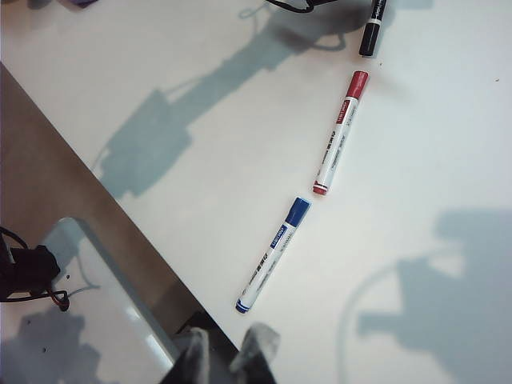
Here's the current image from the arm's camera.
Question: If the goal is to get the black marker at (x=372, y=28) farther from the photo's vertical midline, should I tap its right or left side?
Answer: left

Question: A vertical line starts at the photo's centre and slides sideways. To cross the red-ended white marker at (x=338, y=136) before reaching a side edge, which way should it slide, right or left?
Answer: right

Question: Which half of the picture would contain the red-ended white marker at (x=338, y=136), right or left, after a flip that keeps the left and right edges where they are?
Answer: right

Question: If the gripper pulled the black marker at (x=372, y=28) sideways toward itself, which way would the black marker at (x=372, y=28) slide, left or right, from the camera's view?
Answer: left

